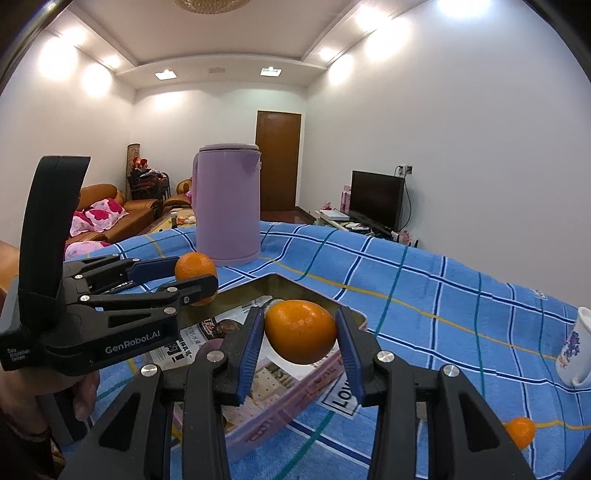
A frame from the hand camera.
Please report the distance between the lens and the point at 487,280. 11.5 inches
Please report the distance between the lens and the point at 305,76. 125.7 inches
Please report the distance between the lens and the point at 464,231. 45.7 inches
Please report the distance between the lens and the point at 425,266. 13.8 inches
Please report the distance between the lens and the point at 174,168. 142.3 inches
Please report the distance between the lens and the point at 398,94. 60.4 inches
